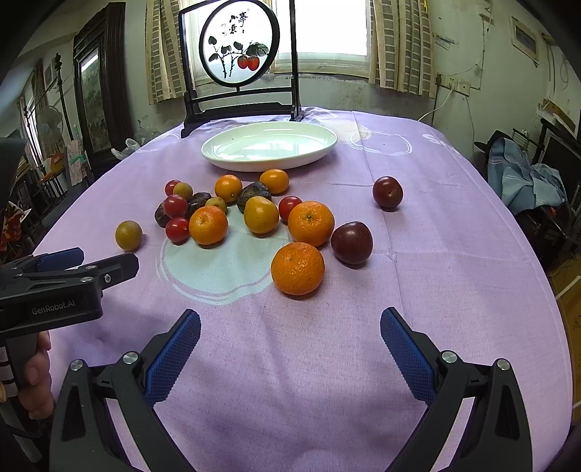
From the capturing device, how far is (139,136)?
1226mm

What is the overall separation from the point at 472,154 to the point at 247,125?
1.32 meters

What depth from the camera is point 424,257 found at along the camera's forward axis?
0.20 meters

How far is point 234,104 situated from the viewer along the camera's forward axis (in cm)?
110.3

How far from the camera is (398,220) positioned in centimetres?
24.8

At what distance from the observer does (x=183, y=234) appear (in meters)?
0.23

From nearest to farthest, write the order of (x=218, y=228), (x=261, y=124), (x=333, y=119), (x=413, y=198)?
1. (x=218, y=228)
2. (x=413, y=198)
3. (x=261, y=124)
4. (x=333, y=119)

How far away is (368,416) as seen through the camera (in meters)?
0.11

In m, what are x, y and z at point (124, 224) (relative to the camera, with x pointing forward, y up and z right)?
(0.219, 0.029, -0.206)

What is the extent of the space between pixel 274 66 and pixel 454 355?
4.400ft

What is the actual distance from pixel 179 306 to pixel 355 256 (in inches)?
6.40

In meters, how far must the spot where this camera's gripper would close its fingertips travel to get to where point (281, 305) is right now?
0.05

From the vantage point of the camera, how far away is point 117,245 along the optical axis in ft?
0.79

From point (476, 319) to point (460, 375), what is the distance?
15.0cm

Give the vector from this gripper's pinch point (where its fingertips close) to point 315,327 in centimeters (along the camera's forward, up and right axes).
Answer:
(3.4, -2.5, 1.7)

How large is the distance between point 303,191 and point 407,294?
0.627ft

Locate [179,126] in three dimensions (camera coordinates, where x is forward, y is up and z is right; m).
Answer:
(0.642, 0.432, -0.400)

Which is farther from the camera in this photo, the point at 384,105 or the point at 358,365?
the point at 384,105

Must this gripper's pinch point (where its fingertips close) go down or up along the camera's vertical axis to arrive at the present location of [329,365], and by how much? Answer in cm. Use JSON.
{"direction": "down", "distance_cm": 4.6}

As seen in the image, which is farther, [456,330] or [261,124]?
[261,124]

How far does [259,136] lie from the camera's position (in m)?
0.46

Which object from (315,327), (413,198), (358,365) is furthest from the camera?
(413,198)

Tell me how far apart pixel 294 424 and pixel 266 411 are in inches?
0.82

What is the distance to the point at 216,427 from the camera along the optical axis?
0.355 ft

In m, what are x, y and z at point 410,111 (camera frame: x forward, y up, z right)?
(0.917, 0.735, 0.642)

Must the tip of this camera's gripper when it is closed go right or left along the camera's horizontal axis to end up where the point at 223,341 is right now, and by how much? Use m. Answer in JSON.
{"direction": "left", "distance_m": 0.054}
